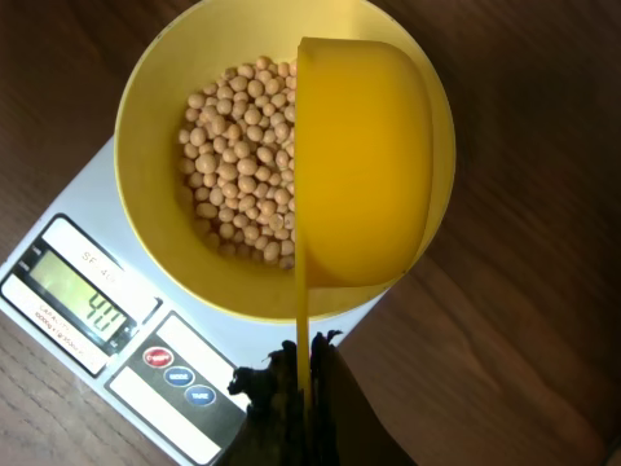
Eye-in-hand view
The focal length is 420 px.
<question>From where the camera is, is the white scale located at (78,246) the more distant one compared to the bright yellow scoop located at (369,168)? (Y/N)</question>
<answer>Y.</answer>
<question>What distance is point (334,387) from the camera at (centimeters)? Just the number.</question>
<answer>7.2</answer>
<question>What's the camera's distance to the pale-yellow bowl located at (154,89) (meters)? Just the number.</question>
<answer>0.152</answer>
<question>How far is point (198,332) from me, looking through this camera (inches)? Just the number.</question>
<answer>8.1</answer>
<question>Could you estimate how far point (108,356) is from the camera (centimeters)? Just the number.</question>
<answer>20.8</answer>
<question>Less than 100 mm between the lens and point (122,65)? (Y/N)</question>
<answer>N.</answer>
